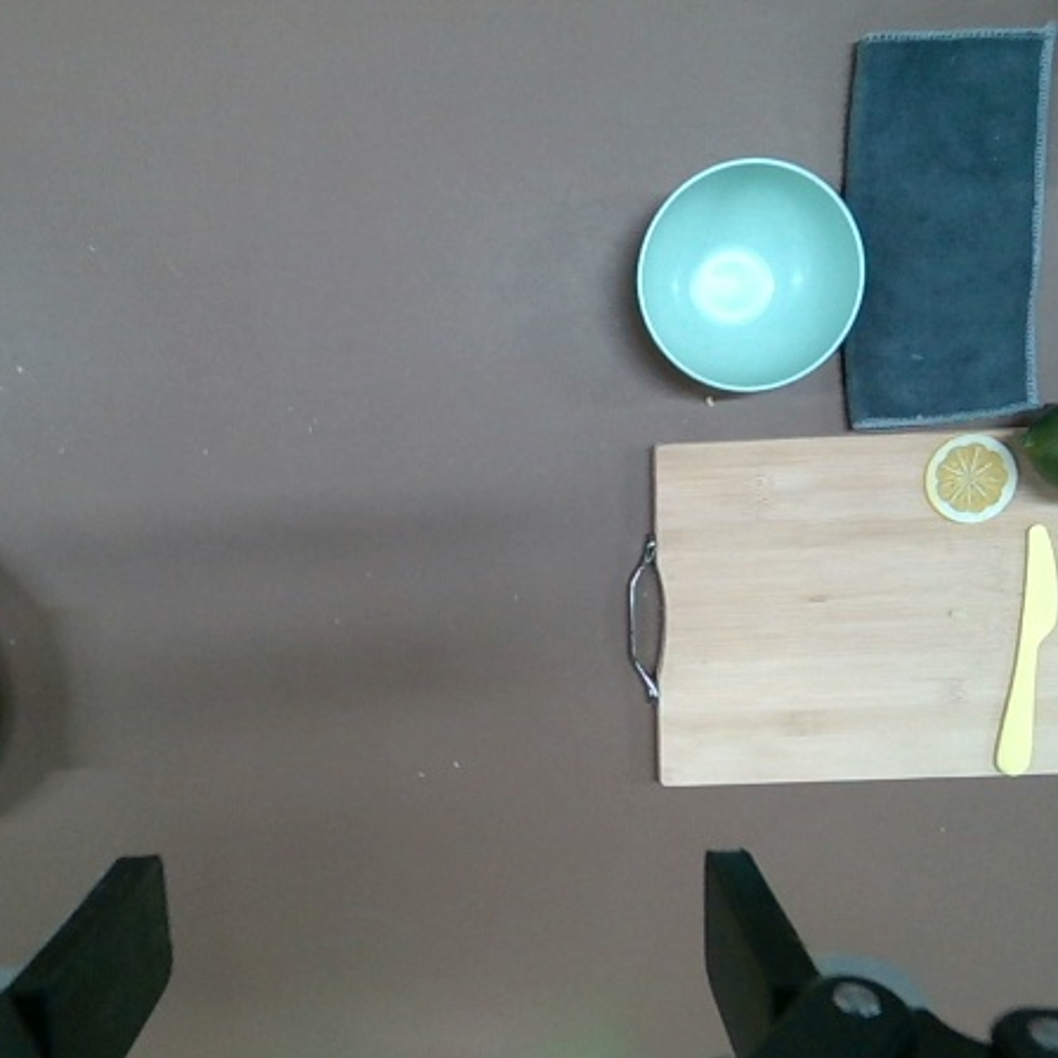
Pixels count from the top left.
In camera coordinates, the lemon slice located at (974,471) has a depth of five hundred ninety millimetres.
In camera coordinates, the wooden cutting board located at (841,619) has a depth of six hundred twelve millimetres.
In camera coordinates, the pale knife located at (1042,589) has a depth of six hundred three millimetres.
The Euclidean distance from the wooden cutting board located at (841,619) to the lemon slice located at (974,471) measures one hundred twenty-eight millimetres.
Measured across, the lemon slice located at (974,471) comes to fifty-eight millimetres.
